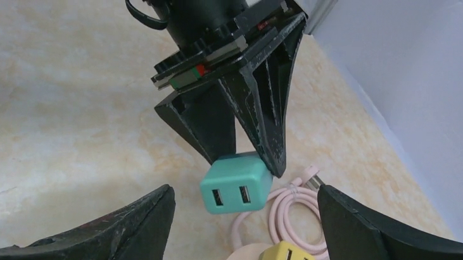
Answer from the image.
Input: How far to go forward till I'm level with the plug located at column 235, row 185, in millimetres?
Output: I'd say 13 millimeters.
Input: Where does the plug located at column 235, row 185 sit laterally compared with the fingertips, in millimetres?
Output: About 8 millimeters left.
